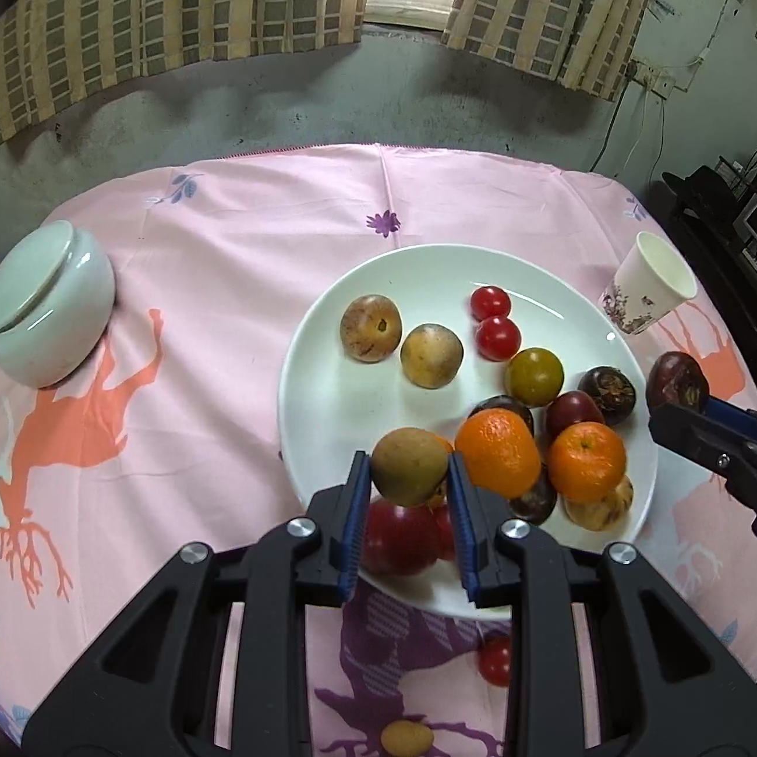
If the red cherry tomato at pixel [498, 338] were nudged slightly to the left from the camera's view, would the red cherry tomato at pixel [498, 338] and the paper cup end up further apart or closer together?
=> further apart
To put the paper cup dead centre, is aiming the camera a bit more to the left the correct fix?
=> no
